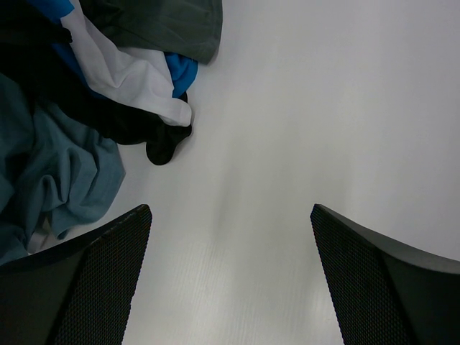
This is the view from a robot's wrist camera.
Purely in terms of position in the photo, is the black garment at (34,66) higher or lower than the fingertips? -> higher
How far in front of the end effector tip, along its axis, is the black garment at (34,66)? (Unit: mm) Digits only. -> 232
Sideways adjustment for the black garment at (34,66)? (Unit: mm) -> 234 to the left
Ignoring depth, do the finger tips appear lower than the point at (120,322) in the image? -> no
